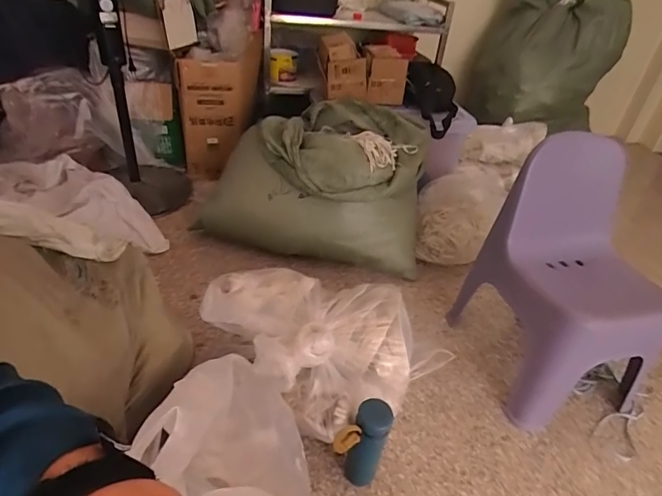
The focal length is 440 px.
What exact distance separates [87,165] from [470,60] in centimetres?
165.3

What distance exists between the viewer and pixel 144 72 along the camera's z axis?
145.4 cm

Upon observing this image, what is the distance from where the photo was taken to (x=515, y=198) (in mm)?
1019

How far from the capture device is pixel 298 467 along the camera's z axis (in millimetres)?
791

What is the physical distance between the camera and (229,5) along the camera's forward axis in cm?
137.5

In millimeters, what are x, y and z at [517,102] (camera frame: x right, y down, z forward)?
(753, -586, 1768)

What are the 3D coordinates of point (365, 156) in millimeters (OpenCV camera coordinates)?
(95, -254, 1225)

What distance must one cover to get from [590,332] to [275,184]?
864 mm

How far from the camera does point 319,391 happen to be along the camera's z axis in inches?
33.40

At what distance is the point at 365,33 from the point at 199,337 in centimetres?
117.5

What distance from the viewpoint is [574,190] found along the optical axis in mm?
1003

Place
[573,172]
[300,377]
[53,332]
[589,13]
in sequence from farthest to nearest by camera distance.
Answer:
[589,13], [573,172], [300,377], [53,332]

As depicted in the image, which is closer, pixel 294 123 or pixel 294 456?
pixel 294 456

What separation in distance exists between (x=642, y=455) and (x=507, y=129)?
117.4 centimetres

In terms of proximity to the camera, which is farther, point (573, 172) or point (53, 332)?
point (573, 172)

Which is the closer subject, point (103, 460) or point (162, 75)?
point (103, 460)

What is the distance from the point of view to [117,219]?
4.635 ft

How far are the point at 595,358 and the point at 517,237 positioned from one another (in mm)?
305

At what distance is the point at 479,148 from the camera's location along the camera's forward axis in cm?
173.7

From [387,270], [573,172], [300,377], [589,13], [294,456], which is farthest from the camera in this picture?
[589,13]

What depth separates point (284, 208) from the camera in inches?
51.27

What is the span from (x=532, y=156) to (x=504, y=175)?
2.392 ft

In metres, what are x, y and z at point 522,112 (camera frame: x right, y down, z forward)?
(0.777, -0.549, 1.778)
